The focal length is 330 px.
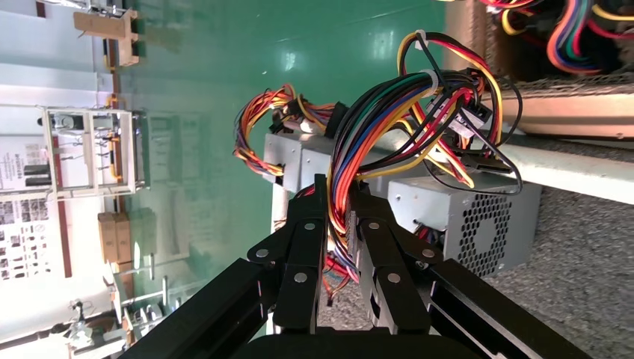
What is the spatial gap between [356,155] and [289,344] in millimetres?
95

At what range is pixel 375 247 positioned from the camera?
11.3cm

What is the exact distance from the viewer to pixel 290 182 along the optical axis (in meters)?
0.41

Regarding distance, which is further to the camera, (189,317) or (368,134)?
(368,134)

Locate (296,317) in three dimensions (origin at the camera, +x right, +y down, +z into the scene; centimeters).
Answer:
(-0.5, 3.4, 8.3)

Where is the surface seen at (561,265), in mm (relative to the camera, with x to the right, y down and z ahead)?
(252, 85, 333)

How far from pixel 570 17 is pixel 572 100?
5.8 centimetres

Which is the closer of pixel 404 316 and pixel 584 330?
pixel 404 316

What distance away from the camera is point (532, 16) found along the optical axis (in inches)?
10.27

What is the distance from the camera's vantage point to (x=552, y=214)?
1.107ft

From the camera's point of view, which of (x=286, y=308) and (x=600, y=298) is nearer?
(x=286, y=308)

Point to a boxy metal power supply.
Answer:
(464, 213)

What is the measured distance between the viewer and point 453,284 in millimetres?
98

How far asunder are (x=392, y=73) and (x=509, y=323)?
1.71 meters

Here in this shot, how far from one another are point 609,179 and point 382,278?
241 millimetres

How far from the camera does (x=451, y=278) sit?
0.10 meters

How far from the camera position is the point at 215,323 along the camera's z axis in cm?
8.5

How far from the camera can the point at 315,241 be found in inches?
4.56
